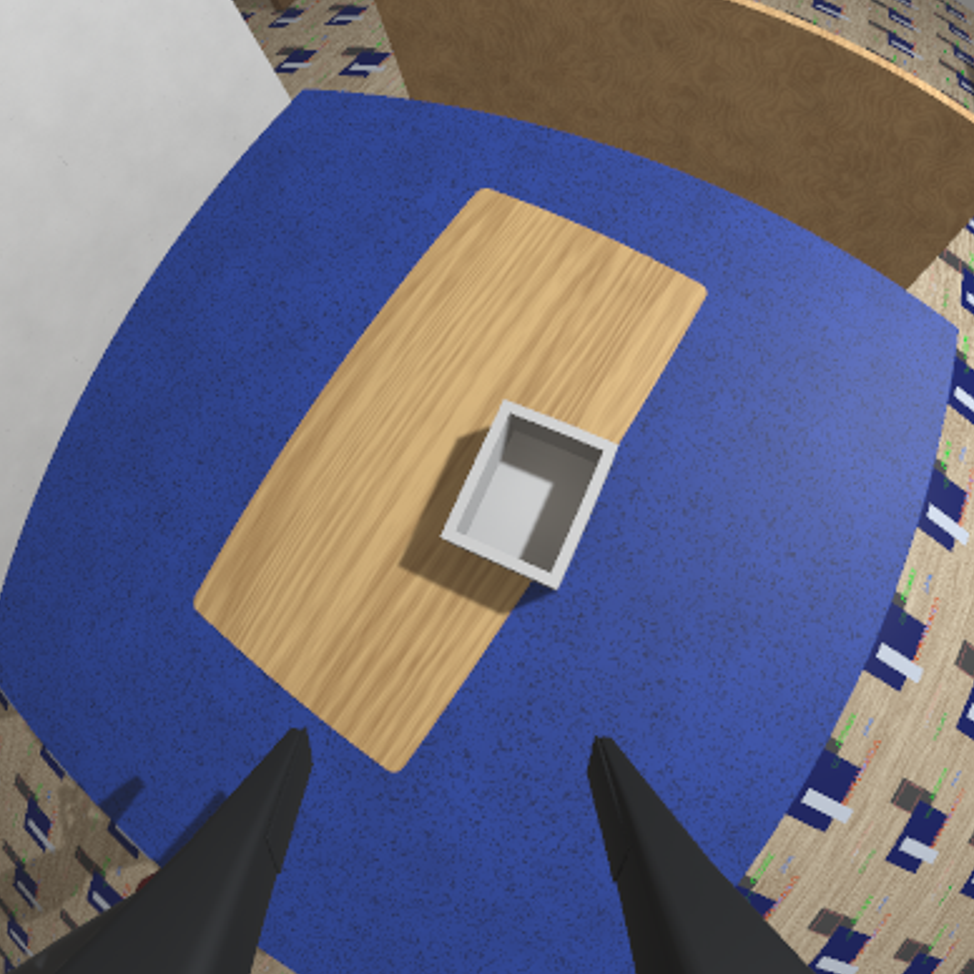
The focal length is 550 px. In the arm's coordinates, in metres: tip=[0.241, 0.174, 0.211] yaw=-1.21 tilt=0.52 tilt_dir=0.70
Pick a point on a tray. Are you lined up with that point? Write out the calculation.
Tray: at (530, 493)
Where the gripper would land: (522, 657)
Gap right in the image ≈ 0.004 m
Gap up in the image ≈ 0.110 m
Image right, in the arm's axes = (cos(yaw), sin(yaw)) = (cos(-1.21), sin(-1.21)) = (0.353, -0.936)
Image up, in the arm's axes = (-sin(yaw), cos(yaw)) = (0.936, 0.353)
Move = gap right · image right + gap up · image up = 0.004 · (0.353, -0.936) + 0.110 · (0.936, 0.353) = (0.104, 0.035) m
Goal = tip + move = (0.241, 0.174) + (0.104, 0.035) = (0.345, 0.209) m
Distance to move = √(0.104² + 0.035²) = 0.110 m
Lined up (within 0.02 m)? 0.110 ≥ 0.02, so no
